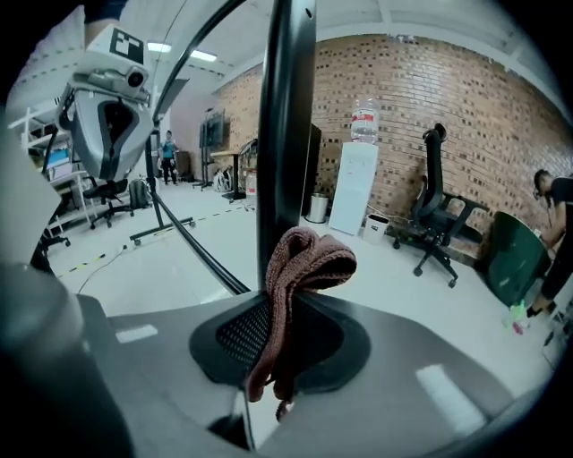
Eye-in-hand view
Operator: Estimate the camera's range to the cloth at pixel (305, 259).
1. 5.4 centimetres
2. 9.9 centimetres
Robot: 2
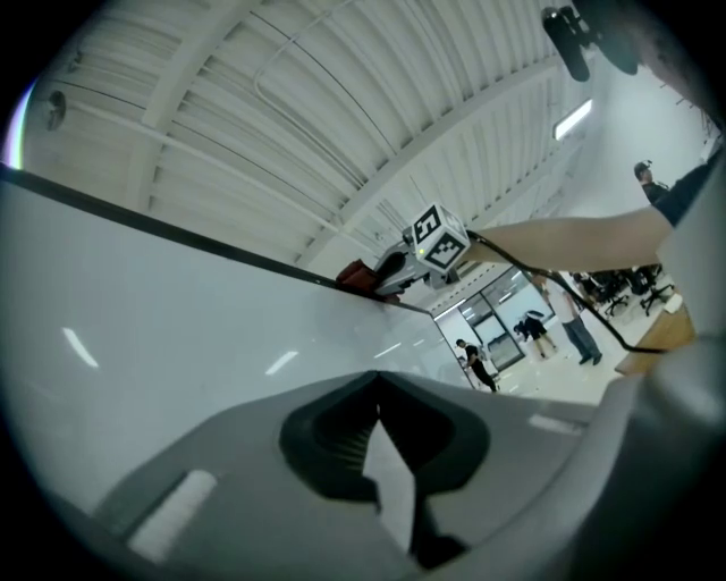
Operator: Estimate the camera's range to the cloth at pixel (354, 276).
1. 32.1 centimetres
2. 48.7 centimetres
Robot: 1
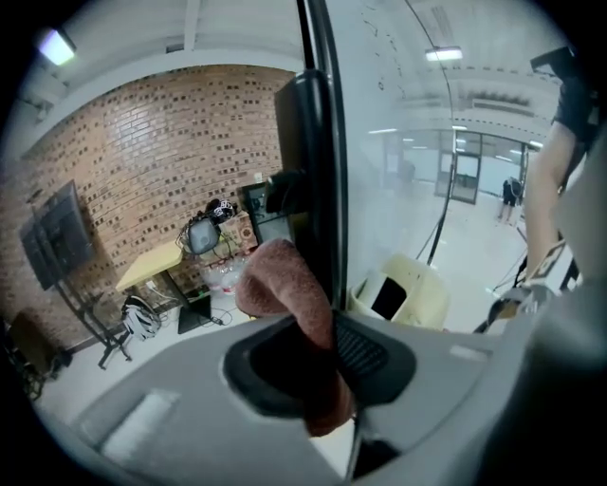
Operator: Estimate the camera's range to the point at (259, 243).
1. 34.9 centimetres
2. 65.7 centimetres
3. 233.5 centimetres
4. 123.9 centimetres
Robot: 4
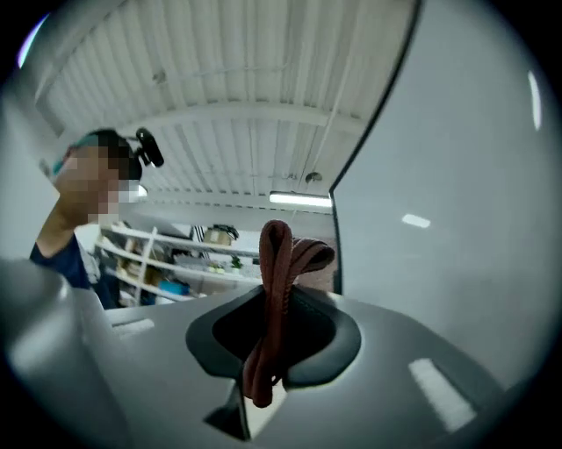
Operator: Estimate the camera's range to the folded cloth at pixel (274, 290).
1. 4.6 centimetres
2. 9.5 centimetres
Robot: 2
